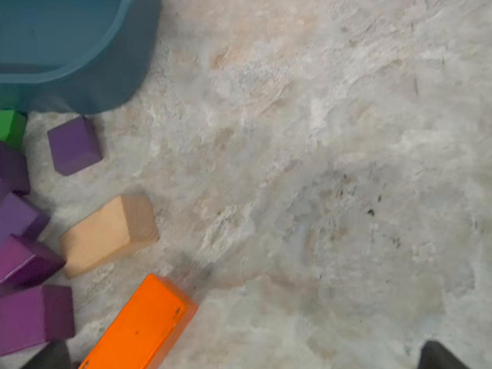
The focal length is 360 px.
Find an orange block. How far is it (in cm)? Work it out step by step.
Pixel: (137, 342)
Edge pixels: (111, 324), (161, 361)
Apparent size = sqrt((161 - 111)^2 + (361 - 324)^2) = 62 px
Real size: about 3.5 cm
Distance = focal length * real size / apparent size = 360 * 3.5 / 62 = 20.3 cm
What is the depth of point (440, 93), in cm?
27.2
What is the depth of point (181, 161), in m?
0.271
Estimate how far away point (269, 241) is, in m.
0.246
